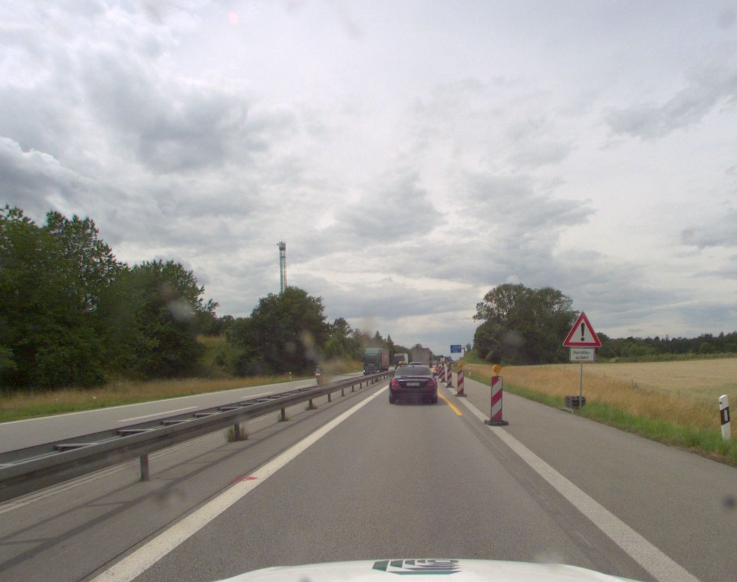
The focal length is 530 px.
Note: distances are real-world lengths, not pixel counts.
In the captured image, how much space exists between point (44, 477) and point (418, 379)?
45.3 ft

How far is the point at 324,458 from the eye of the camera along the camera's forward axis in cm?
821

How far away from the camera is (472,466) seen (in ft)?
23.9

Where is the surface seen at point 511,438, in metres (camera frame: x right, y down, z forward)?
(2.89, 2.89, 10.01)

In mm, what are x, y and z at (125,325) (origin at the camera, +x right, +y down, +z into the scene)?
(-23581, 3566, 53733)

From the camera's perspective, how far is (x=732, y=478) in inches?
237

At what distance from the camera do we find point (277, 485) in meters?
6.50

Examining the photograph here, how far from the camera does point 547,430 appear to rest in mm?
11028

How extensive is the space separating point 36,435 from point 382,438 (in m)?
10.3

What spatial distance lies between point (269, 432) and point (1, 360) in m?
33.2

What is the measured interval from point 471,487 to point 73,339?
4524cm

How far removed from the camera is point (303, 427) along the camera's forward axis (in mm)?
12785

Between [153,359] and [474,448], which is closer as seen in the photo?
[474,448]

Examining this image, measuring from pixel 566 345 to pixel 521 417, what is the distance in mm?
2824

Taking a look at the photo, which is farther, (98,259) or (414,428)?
(98,259)

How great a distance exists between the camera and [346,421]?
13.7 m

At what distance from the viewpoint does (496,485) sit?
6.08m

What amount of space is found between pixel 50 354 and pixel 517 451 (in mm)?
44781

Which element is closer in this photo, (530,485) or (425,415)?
(530,485)

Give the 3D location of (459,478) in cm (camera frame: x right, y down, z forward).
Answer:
(121, 243, 658)

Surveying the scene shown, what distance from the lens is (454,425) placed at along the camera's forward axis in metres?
12.3

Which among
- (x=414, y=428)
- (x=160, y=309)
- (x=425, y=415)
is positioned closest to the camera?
(x=414, y=428)

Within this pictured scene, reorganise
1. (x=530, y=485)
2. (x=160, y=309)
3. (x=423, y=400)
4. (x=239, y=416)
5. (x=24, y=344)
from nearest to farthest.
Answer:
1. (x=530, y=485)
2. (x=239, y=416)
3. (x=423, y=400)
4. (x=24, y=344)
5. (x=160, y=309)
